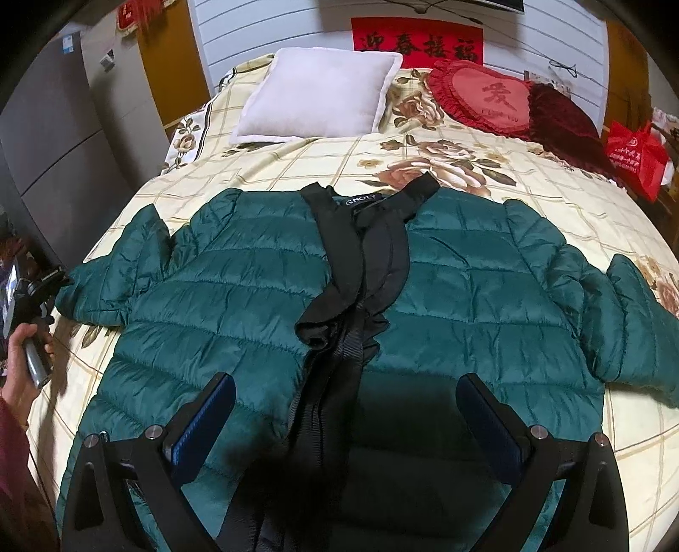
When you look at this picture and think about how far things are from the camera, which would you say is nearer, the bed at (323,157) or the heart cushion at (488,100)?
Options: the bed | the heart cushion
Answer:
the bed
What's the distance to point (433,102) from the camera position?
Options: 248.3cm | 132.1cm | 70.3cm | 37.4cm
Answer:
70.3cm
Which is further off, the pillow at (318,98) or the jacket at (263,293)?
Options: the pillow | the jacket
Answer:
the pillow
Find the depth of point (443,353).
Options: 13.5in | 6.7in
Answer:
6.7in
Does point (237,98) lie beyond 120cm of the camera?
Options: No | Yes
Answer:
No
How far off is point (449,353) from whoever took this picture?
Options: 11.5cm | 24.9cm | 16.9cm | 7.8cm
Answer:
16.9cm
